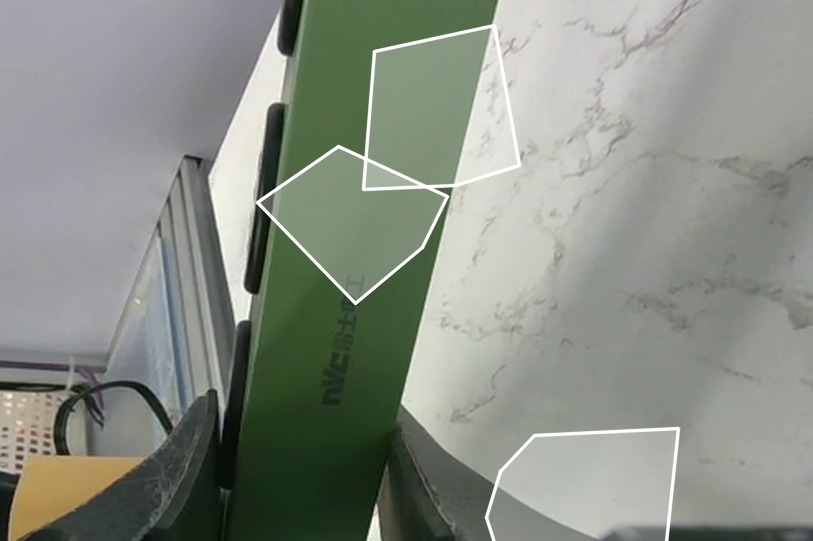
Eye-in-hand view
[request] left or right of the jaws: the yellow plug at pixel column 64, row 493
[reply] left
